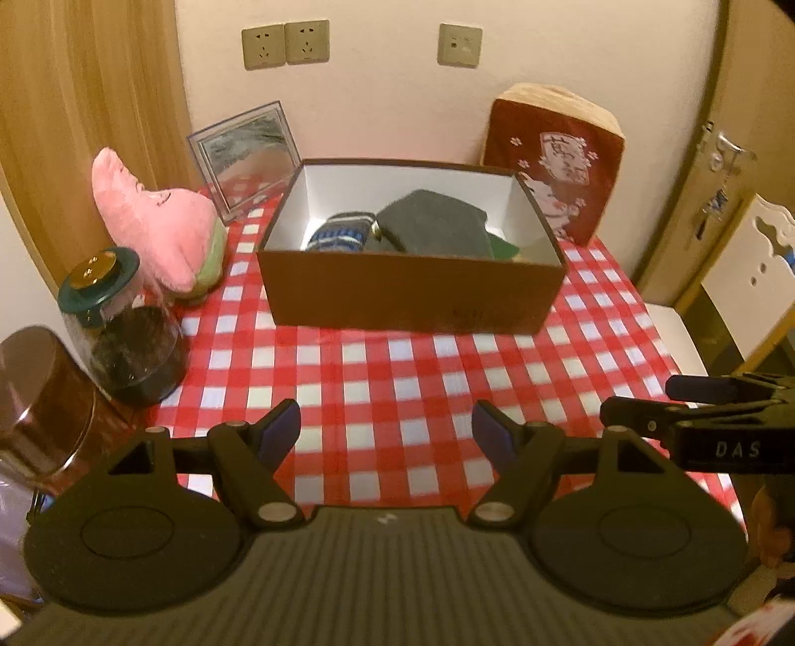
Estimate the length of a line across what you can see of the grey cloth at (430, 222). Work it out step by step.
Actual size: about 15.6 cm
Endpoints: (376, 219), (484, 225)
Size in pixels = sqrt((484 - 376)^2 + (225 - 219)^2) = 108 px
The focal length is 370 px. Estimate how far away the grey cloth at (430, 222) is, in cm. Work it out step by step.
Distance = focal length * actual size / size in pixels = 370 * 15.6 / 108 = 53.4 cm
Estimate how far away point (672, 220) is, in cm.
80.2
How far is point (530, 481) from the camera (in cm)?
6.9
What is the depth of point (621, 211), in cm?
87.7
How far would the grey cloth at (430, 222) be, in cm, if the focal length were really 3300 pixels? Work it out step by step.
Distance = focal length * actual size / size in pixels = 3300 * 15.6 / 108 = 476.7 cm
